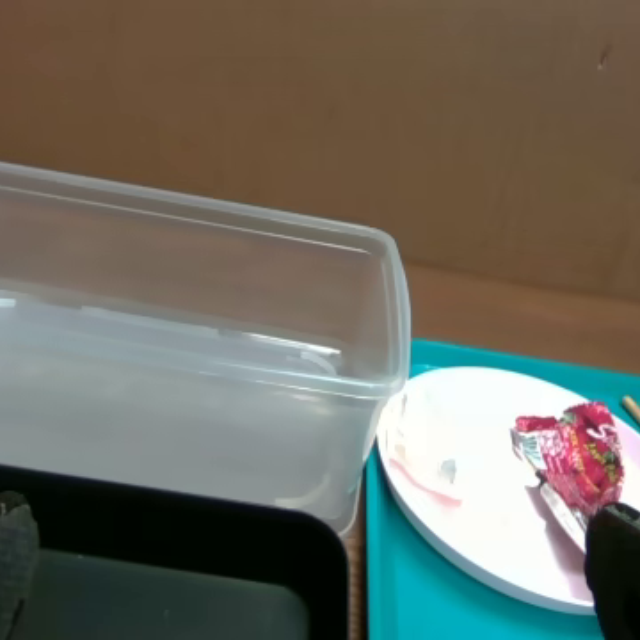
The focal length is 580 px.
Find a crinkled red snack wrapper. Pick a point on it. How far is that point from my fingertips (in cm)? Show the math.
Where the fingertips would meet: at (309, 526), depth ≈ 9.5 cm
Crinkled red snack wrapper: at (571, 445), depth ≈ 34.1 cm
Forward = object depth - fingertip depth = 34.1 - 9.5 = 24.6 cm
Right of the fingertips ≈ 15.2 cm
Down from the fingertips ≈ 3.9 cm
Total distance = √(forward² + right² + down²) = √(24.6² + 15.2² + 3.9²) = 29.2 cm
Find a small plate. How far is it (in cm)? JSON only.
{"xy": [488, 525], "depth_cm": 31.3}
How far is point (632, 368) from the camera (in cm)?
50.4
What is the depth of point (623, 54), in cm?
50.9
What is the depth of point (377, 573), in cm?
26.5
